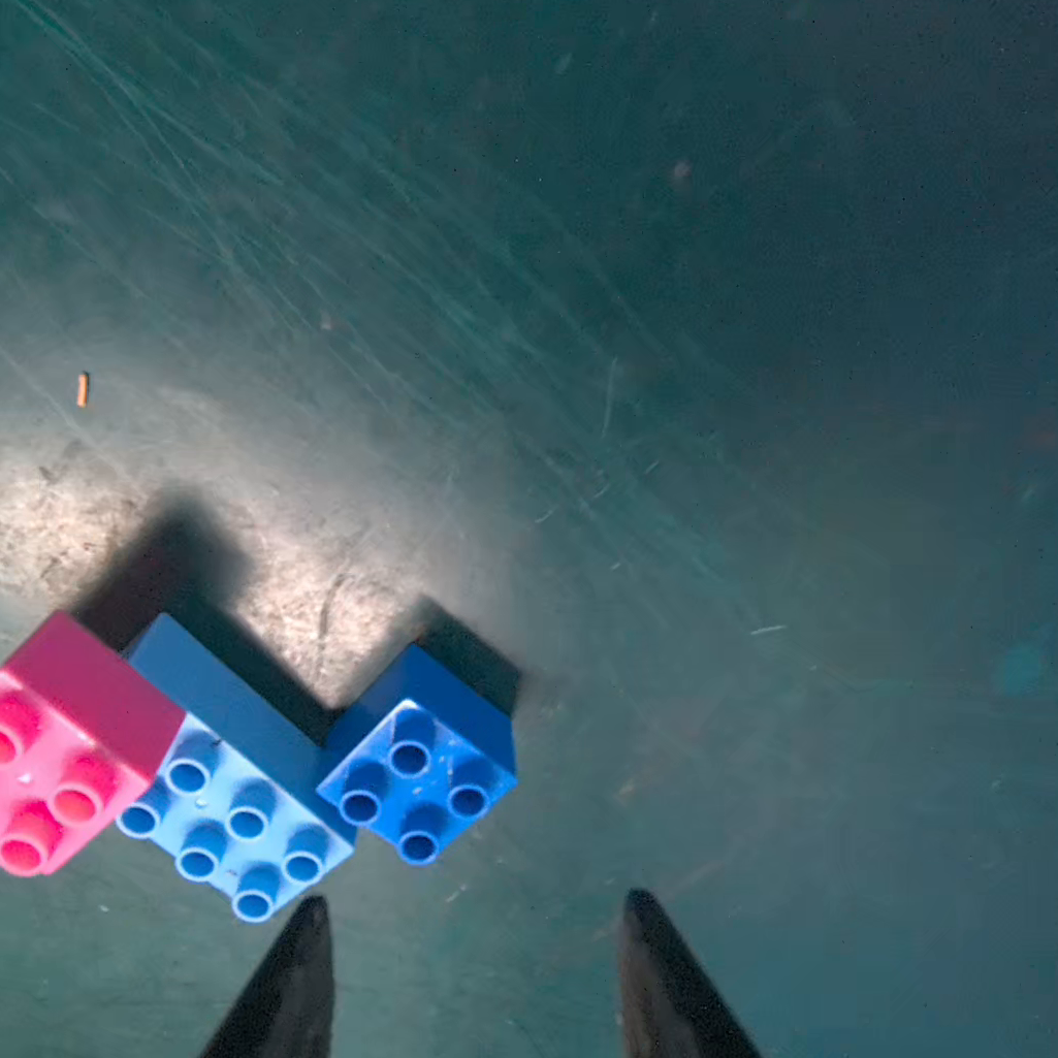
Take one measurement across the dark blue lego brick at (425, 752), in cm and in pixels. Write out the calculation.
True size ≈ 3.7 cm
Endpoints: (356, 824), (481, 696)
Apparent size = √((481 - 356)² + (824 - 696)²) = 179 px
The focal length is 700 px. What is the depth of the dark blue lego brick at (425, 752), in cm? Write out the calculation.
Depth = focal length · true size / apparent size = 700 · 3.7 / 179 = 14.5 cm
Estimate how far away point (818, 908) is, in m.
0.192
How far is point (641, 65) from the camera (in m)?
0.117
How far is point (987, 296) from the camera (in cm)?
13.2
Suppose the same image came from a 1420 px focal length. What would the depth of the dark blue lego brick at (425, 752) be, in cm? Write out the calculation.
Depth = focal length · true size / apparent size = 1420 · 3.7 / 179 = 29.4 cm
